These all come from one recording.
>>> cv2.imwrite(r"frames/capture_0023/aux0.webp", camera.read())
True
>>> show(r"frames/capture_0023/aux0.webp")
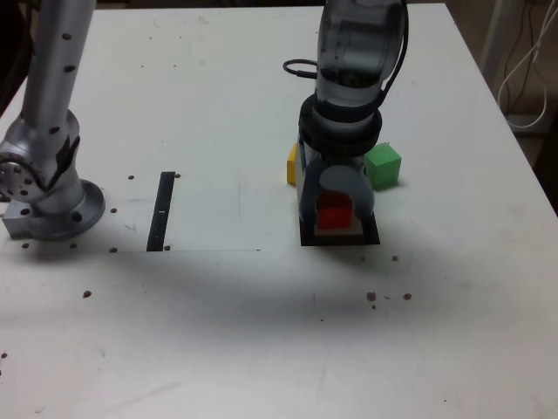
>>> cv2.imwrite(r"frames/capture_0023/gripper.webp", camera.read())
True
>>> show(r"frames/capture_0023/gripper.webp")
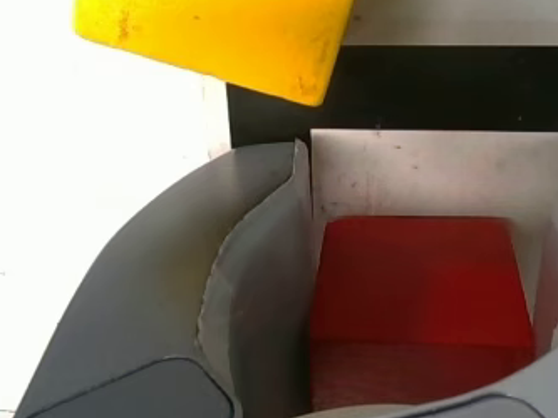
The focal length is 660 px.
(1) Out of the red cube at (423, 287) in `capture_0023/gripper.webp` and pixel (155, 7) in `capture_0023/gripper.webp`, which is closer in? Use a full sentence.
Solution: In the comparison between the red cube at (423, 287) in `capture_0023/gripper.webp` and pixel (155, 7) in `capture_0023/gripper.webp`, the closer to the camera is pixel (155, 7) in `capture_0023/gripper.webp`.
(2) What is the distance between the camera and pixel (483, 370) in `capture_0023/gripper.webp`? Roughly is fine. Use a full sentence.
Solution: In camera coordinates, pixel (483, 370) in `capture_0023/gripper.webp` has a depth of 12 cm.
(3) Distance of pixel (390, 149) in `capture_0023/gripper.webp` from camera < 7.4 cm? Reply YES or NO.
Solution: NO
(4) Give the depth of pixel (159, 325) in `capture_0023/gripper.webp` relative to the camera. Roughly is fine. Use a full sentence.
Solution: Seen from the camera, pixel (159, 325) in `capture_0023/gripper.webp` lies at a depth of 8 cm.
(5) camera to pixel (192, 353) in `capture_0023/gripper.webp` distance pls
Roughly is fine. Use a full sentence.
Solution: The picture puts pixel (192, 353) in `capture_0023/gripper.webp` at a depth of 8 cm.
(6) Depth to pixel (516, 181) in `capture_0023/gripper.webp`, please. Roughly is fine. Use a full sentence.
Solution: Pixel (516, 181) in `capture_0023/gripper.webp` sits 14 cm from the camera.
